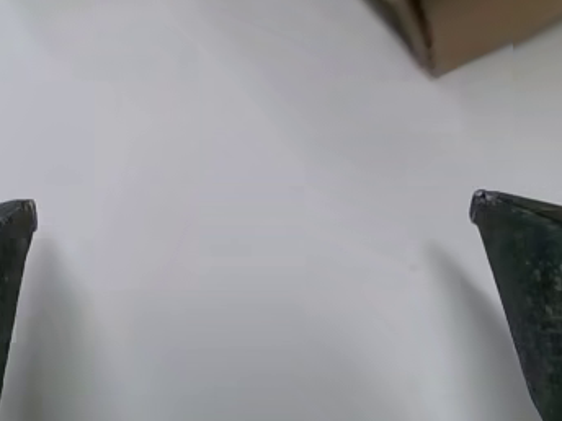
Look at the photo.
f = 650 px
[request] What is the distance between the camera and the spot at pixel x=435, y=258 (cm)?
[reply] 13.2 cm.
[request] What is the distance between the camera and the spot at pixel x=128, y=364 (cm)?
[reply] 11.8 cm.
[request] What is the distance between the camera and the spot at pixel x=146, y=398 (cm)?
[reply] 11.6 cm.
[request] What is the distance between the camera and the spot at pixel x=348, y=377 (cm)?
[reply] 12.2 cm.
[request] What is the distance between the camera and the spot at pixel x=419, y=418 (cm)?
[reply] 12.1 cm.
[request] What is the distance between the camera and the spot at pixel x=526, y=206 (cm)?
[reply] 9.7 cm.
